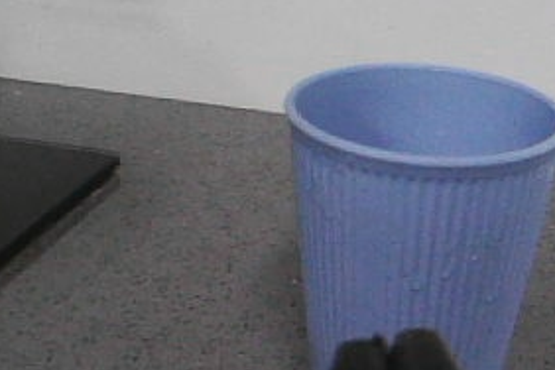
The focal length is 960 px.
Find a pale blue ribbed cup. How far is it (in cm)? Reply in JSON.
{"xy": [426, 213], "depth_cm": 24.6}
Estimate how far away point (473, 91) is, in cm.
31.1
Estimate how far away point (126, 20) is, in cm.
58.0
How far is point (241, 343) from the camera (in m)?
0.35
